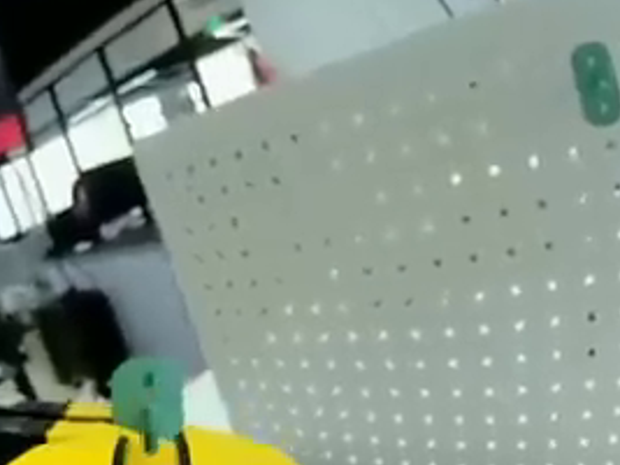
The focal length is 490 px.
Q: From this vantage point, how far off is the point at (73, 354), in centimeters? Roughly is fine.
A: ~238 centimeters
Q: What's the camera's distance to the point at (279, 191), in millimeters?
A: ~361 millimeters
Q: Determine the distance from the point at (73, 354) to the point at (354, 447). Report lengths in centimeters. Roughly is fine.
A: ~241 centimeters
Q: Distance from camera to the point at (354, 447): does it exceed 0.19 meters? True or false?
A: True
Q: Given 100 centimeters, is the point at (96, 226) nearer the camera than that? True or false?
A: False
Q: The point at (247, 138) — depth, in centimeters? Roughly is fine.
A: ~36 centimeters
